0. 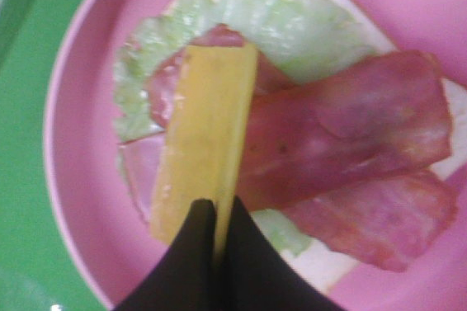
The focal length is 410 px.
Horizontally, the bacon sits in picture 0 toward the right.
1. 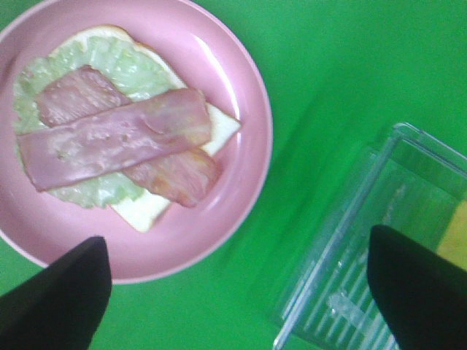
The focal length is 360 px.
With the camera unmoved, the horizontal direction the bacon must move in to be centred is right.
